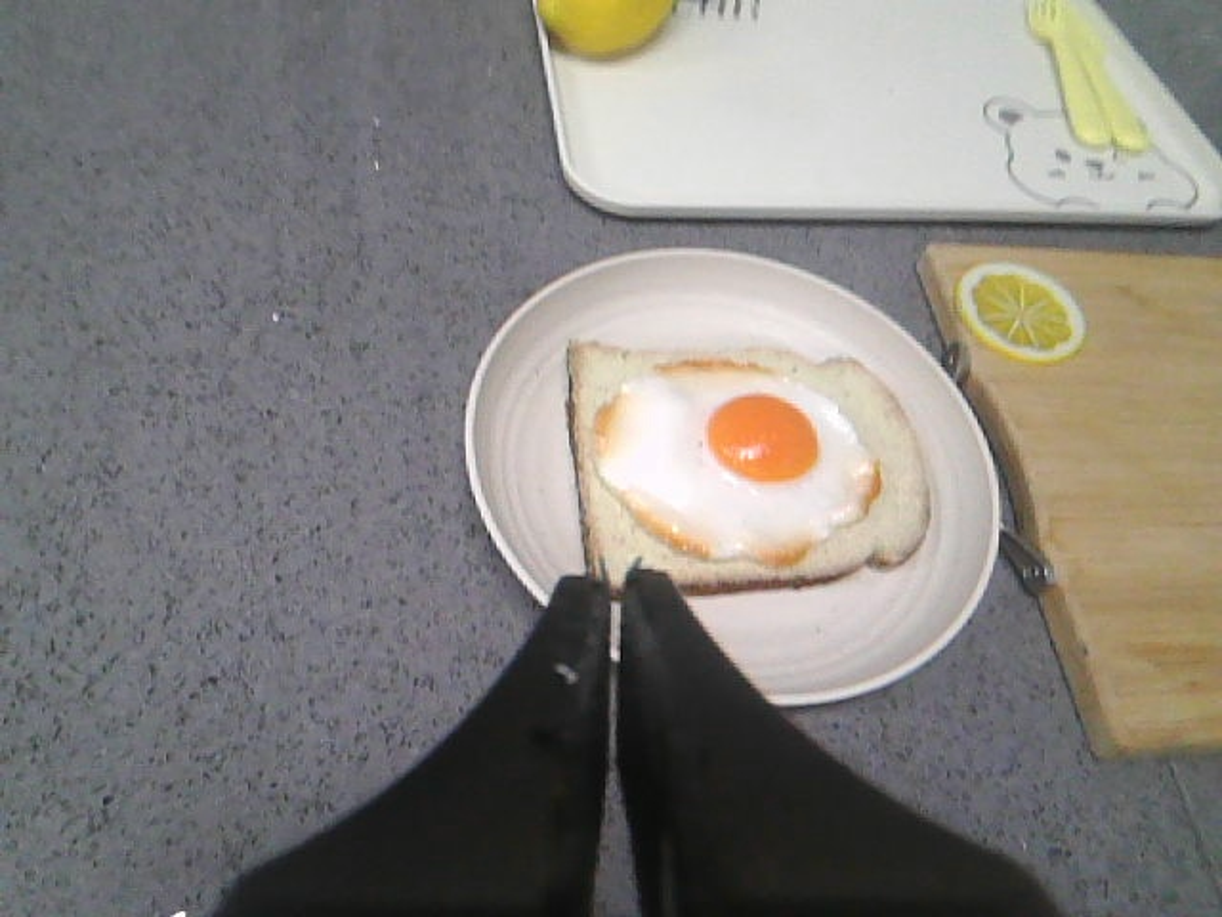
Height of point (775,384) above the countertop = 2.6 centimetres.
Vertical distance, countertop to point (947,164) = 0.0 centimetres.
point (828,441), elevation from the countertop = 2.4 centimetres.
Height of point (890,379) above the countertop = 1.8 centimetres.
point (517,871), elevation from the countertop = 23.3 centimetres.
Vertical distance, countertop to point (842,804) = 23.1 centimetres.
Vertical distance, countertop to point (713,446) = 2.6 centimetres.
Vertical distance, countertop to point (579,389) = 2.0 centimetres.
